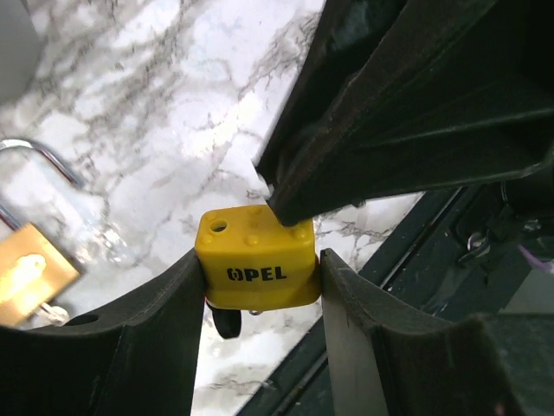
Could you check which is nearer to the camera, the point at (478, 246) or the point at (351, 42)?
The point at (351, 42)
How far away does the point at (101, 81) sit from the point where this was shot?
270 mm
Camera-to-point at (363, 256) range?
331 mm
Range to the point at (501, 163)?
97 mm
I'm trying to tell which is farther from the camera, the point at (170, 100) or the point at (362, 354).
The point at (170, 100)
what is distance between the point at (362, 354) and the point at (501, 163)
71 mm
